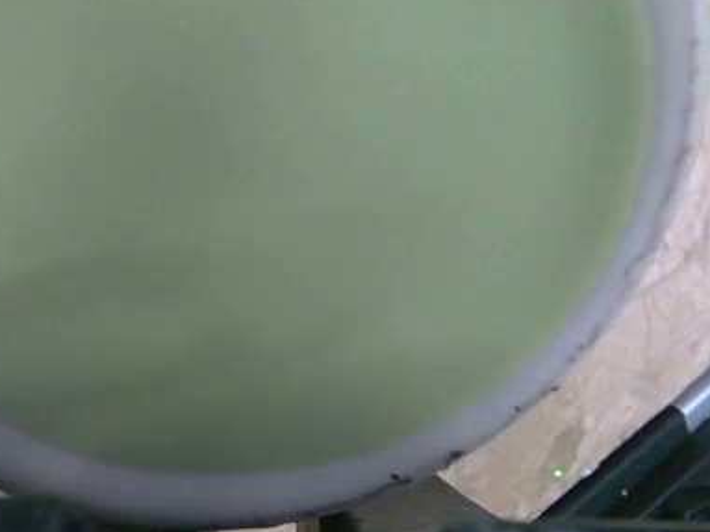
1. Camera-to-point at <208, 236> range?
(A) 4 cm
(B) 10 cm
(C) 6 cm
C
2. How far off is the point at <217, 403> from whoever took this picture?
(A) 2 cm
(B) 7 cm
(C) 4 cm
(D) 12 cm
B
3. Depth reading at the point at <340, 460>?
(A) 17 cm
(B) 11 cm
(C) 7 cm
C
